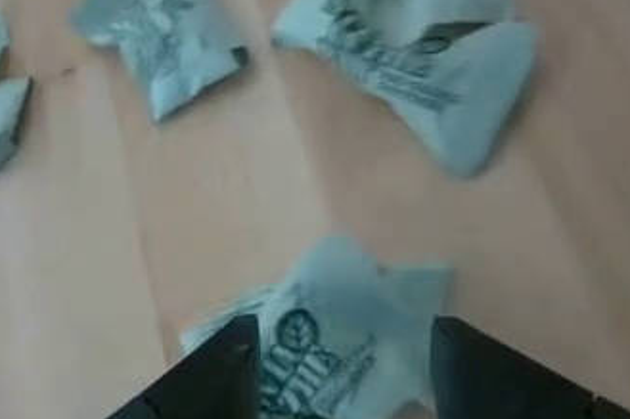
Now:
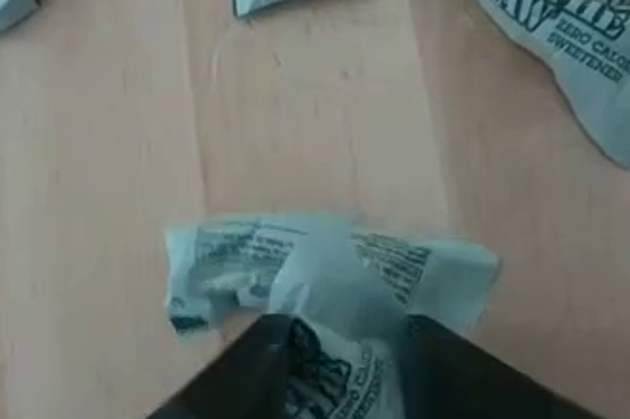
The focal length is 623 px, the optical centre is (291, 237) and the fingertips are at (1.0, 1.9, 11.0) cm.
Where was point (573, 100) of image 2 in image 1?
[417, 131]
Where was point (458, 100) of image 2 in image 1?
[328, 150]
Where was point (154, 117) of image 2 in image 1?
[104, 213]
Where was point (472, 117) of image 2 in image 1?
[340, 162]
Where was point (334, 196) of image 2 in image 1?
[242, 246]
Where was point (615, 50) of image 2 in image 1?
[430, 85]
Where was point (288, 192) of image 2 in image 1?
[208, 249]
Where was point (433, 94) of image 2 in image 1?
[309, 150]
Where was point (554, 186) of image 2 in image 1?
[414, 204]
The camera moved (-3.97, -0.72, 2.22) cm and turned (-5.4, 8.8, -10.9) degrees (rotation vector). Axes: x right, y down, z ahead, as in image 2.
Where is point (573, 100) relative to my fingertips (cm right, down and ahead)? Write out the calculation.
In image 1: (417, 131)
Lens distortion: small
Corrected for the turn = (417, 131) rotated by (5.4, -8.8, 10.9) degrees = (345, 90)
Parallax in x = 345 - 573 = -228 px
Pixels from centre = 345 - 291 = 54 px
Depth = (focal length * move right - pixels from centre * move ahead) / parallax = (623 * (-3.97) - 54 * 2.22) / (-228) = (-2473.31 - 119.88) / (-228) = -2593.19 / (-228) = 11.4 cm
Right of the camera = (x - centre x) * depth / focal length = (573 - 291) * 11.4 / 623 = 5.2 cm
Down from the camera = (y - centre y) * depth / focal length = (100 - 237) * 11.4 / 623 = -2.5 cm
From the fingertips = (right, down, depth) - fingertips = (5.2, -2.5, 11.4) - (1.0, 1.9, 11.0) = (4.2, -4.4, 0.4) cm
Between the fingers? no
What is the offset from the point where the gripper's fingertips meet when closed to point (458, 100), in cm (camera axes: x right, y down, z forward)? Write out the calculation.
In image 1: (328, 150)
Lens distortion: small
Corrected for the turn = (328, 150) rotated by (5.4, -8.8, 10.9) degrees = (254, 89)
Parallax in x = 254 - 458 = -204 px
Pixels from centre = 254 - 291 = -37 px
Depth = (focal length * move right - pixels from centre * move ahead) / parallax = (623 * (-3.97) - (-37) * 2.22) / (-204) = (-2473.31 - (-82.14)) / (-204) = -2391.17 / (-204) = 11.7 cm
Right of the camera = (x - centre x) * depth / focal length = (458 - 291) * 11.7 / 623 = 3.1 cm
Down from the camera = (y - centre y) * depth / focal length = (100 - 237) * 11.7 / 623 = -2.6 cm
From the fingertips = (right, down, depth) - fingertips = (3.1, -2.6, 11.7) - (1.0, 1.9, 11.0) = (2.1, -4.5, 0.7) cm
Between the fingers? no
